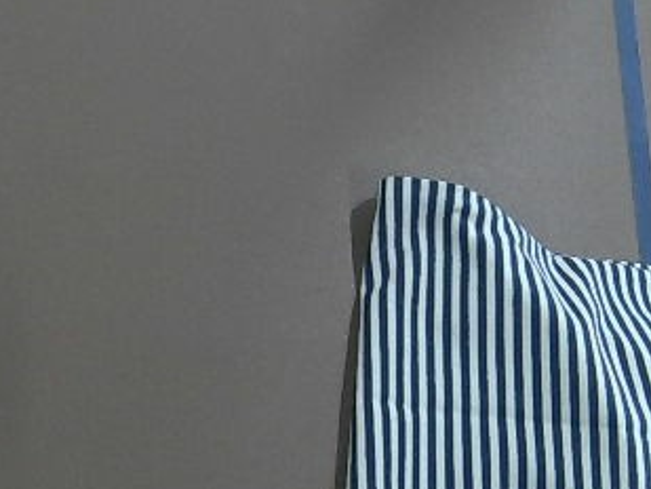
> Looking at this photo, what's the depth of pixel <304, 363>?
About 35.4 cm.
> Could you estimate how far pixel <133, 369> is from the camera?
About 33.5 cm.
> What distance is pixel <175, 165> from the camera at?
About 36.9 cm.
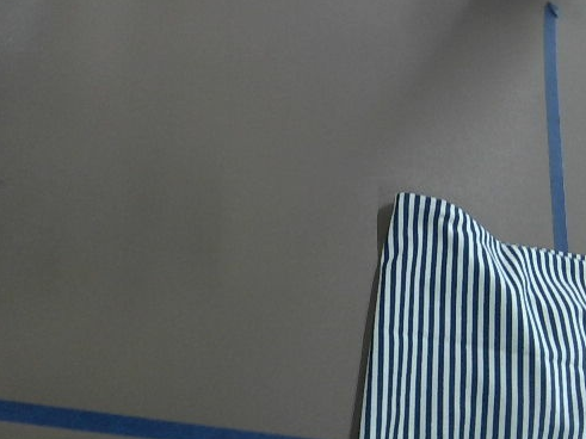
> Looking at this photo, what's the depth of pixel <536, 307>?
About 34.1 cm.
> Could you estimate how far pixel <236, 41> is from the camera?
About 37.7 cm.
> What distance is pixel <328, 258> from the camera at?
About 33.8 cm.
